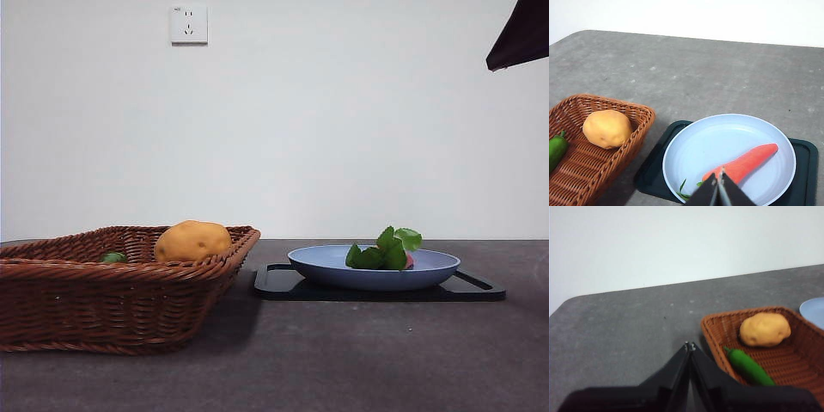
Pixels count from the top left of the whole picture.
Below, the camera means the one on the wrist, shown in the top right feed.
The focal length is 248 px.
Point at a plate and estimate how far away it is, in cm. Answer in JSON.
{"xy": [703, 143], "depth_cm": 41.9}
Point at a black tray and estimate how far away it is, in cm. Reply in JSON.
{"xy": [804, 182], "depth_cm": 36.1}
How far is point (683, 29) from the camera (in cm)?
77.1
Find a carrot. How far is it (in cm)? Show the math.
Position in the image: (744, 162)
Edges: (737, 158), (746, 176)
Span in the image = sqrt((746 - 737)^2 + (176 - 158)^2) = 20 px
Physical span: about 2.9 cm
Distance from the camera = focal length * physical span / span in the image = 248 * 2.9 / 20 = 36.0 cm
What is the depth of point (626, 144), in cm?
35.8
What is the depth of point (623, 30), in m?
0.850
